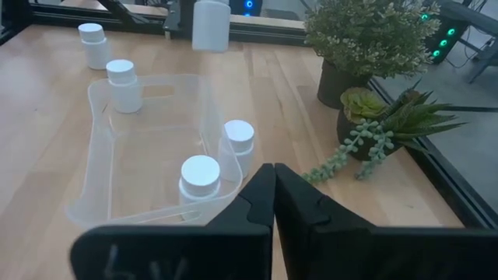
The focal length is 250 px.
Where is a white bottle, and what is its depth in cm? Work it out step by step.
Location: (94, 40)
Edge pixels: (85, 48), (107, 42)
Apparent size = √((107 − 85)² + (48 − 42)²) = 23 px
Actual size ≈ 3.8 cm
Depth = focal length × actual size / apparent size = 250 × 3.8 / 23 = 41.3 cm
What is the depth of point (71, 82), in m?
0.424
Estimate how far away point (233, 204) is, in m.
0.071
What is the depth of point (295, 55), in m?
0.617
